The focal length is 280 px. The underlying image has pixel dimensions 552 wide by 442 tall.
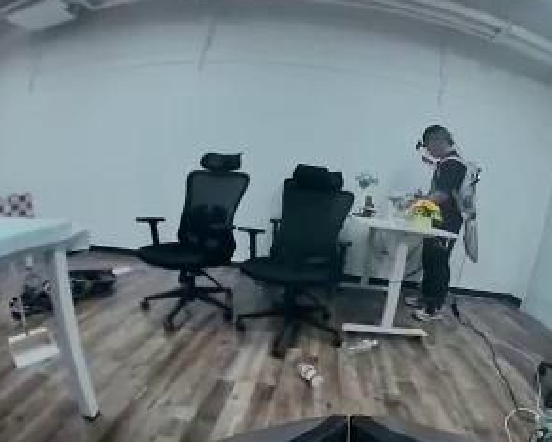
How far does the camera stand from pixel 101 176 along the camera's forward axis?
3.30m

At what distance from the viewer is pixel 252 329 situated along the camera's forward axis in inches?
69.70

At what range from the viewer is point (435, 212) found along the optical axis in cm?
149.6

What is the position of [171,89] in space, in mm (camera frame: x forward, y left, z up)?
(3092, 1156, 1422)

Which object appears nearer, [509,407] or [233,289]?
[509,407]

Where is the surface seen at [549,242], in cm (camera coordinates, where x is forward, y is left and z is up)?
(209.7, -276.6, -10.2)

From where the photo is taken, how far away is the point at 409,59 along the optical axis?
2.63 m

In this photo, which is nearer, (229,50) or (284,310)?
(284,310)

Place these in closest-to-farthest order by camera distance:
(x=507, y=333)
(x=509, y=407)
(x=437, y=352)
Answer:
(x=509, y=407), (x=437, y=352), (x=507, y=333)

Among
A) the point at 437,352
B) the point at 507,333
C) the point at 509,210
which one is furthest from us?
the point at 509,210

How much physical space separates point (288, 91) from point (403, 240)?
202.0 cm

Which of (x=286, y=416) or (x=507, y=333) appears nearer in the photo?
(x=286, y=416)

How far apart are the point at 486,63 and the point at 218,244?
3.28 m

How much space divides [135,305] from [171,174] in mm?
1552

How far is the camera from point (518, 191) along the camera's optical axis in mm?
2429

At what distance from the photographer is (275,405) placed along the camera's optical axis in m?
1.08

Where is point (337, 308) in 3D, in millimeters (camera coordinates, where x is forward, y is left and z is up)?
(2156, -475, -697)

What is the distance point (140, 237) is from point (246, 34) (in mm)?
2441

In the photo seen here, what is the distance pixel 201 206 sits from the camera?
222.0cm

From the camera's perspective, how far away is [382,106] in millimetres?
2707

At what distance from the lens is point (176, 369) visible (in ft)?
4.31

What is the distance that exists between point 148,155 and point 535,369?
13.210 ft

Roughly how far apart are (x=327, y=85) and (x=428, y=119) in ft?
3.50
